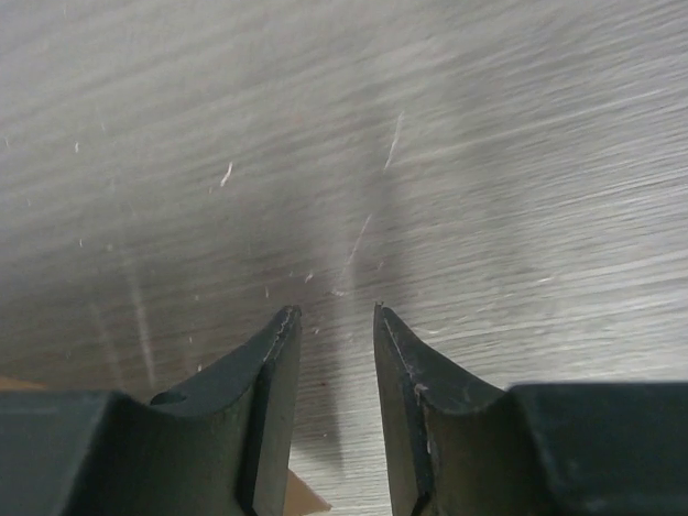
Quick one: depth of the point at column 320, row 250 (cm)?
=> 23
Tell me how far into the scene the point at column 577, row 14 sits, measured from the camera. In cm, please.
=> 19
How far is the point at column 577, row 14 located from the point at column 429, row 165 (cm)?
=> 9
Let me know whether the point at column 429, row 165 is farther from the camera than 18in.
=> no
